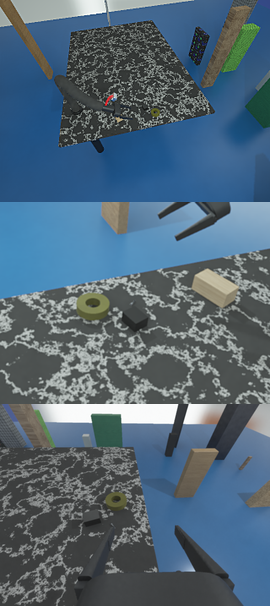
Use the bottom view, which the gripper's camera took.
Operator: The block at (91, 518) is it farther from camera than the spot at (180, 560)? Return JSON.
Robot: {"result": false}
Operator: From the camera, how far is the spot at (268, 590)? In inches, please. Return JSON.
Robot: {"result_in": 37.7}
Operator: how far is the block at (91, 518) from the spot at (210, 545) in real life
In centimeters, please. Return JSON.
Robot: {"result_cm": 130.1}
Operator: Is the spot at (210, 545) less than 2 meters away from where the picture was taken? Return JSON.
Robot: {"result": true}
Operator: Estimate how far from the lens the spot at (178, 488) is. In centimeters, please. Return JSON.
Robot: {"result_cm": 151.9}
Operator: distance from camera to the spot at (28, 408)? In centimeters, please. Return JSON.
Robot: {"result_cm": 110.5}
